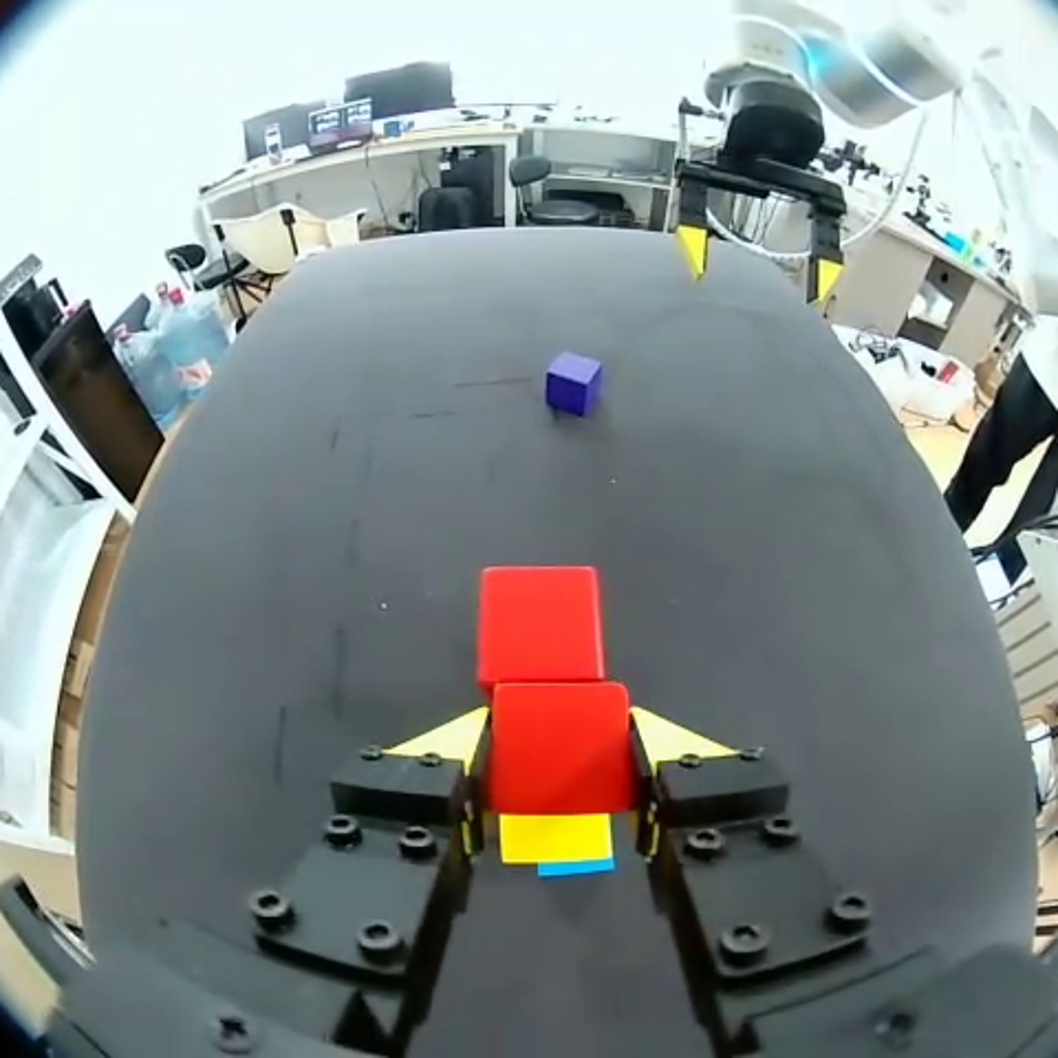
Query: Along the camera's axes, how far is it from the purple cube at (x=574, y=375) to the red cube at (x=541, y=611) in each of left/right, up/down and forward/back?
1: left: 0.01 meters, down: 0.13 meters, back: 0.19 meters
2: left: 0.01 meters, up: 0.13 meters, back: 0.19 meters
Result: 1
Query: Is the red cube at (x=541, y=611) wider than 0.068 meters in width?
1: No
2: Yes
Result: 1
